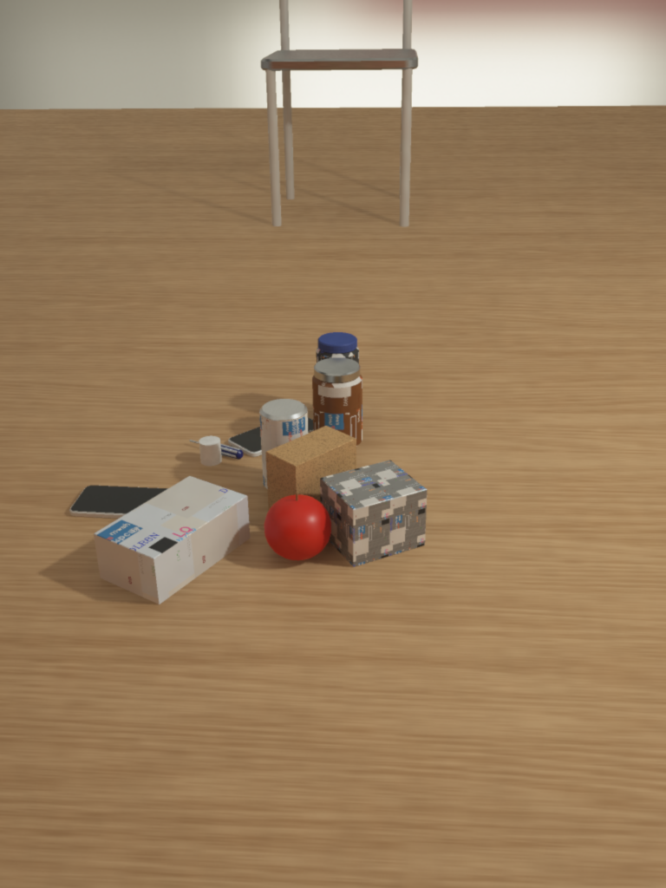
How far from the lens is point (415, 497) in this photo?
1118mm

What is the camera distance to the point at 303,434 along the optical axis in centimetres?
124.7

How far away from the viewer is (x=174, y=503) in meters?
1.135

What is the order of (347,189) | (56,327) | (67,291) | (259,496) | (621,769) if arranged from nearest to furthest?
(621,769), (259,496), (56,327), (67,291), (347,189)

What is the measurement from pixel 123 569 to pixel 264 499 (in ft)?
0.856

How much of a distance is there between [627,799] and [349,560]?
0.439m

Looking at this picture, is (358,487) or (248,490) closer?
(358,487)

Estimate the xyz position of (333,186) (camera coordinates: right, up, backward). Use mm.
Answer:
(2, 914, -3230)

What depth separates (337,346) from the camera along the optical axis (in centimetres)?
140.9

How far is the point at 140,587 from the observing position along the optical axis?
106.3 cm

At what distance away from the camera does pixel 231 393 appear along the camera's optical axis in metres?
1.601

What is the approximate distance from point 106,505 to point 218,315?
2.711ft

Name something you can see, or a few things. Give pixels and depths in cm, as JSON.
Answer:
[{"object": "cylinder", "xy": [210, 450], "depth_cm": 134.8}]

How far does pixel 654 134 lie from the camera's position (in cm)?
422.2

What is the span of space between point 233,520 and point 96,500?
0.767 ft

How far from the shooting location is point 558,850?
75.0 centimetres

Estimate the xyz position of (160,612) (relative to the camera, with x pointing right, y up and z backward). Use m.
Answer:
(-0.197, -0.193, -1.042)

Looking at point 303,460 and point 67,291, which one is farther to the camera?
point 67,291
